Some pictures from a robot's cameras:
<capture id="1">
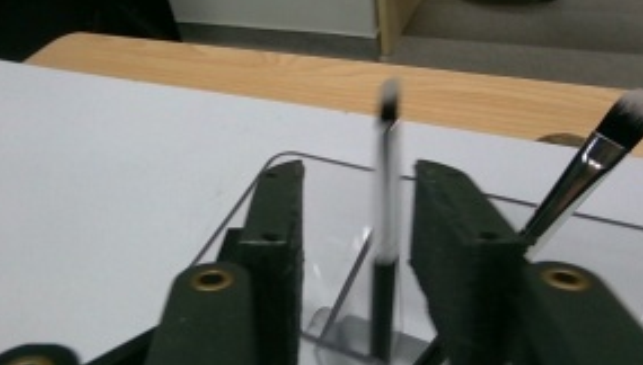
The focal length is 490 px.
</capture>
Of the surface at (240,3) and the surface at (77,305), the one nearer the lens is the surface at (77,305).
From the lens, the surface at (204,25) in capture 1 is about 68.1 inches away.
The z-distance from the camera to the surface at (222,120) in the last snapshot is 14.4 inches.
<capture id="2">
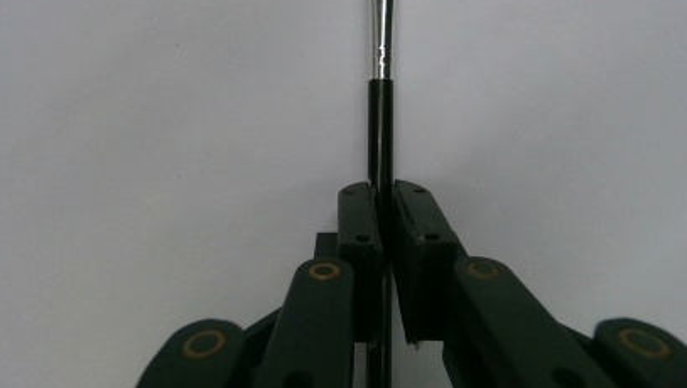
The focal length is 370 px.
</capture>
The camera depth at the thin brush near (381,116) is 4.4 inches.
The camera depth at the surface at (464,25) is 4.4 inches.
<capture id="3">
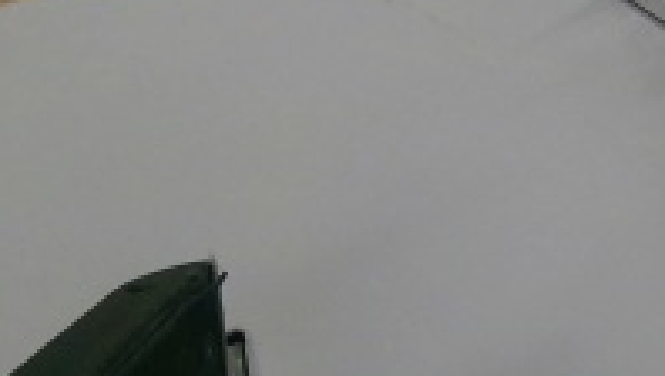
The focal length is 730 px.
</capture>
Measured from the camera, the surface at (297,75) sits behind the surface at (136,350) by 9.6 inches.
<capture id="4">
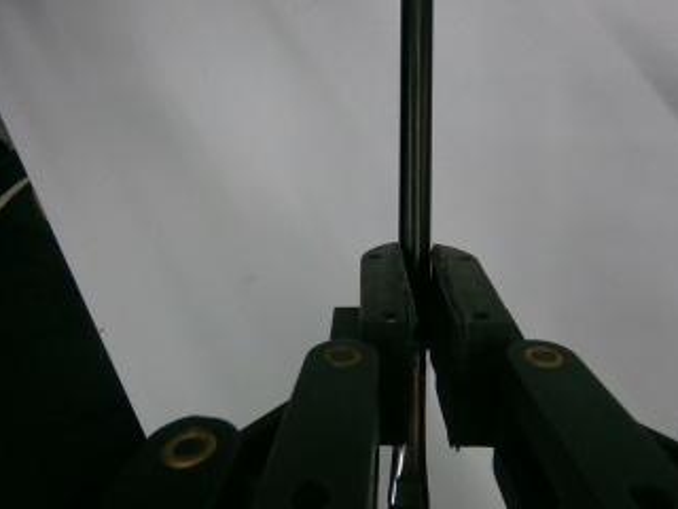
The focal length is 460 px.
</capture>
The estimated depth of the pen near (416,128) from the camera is 3.3 inches.
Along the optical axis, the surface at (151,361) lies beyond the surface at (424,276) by 4.8 inches.
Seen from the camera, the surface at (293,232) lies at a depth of 8.4 inches.
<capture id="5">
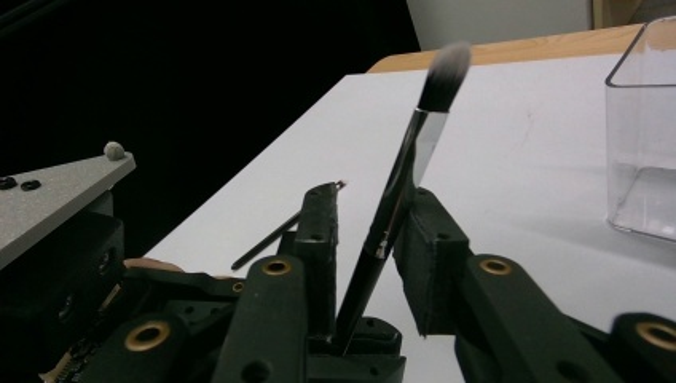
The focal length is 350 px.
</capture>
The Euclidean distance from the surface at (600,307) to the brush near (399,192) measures 7.2 inches.
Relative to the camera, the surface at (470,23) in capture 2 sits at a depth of 4.4 inches.
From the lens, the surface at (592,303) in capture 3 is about 8.7 inches away.
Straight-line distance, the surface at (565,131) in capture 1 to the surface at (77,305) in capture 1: 12.6 inches.
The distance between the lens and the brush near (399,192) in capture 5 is 2.8 inches.
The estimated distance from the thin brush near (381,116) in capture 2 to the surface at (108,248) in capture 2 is 3.7 inches.
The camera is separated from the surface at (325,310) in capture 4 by 8.1 inches.
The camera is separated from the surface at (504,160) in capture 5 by 11.6 inches.
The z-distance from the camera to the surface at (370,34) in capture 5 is 60.7 inches.
